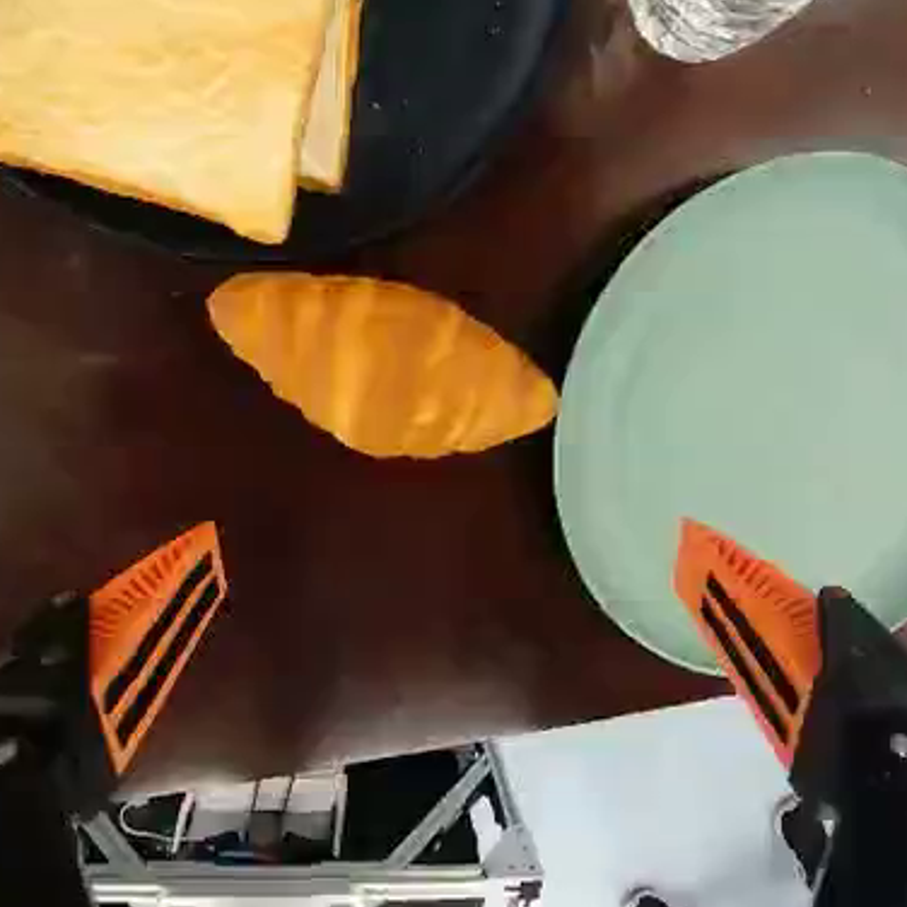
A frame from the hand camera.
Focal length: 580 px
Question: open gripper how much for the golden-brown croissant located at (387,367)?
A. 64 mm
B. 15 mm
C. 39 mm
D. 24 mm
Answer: A. 64 mm

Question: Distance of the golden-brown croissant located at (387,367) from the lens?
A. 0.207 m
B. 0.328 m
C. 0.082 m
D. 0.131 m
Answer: A. 0.207 m

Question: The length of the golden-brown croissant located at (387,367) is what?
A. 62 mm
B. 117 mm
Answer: B. 117 mm

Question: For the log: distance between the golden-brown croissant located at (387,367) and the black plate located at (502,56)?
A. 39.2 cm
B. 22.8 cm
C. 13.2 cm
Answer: C. 13.2 cm

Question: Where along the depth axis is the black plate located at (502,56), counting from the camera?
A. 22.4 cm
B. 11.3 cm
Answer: A. 22.4 cm

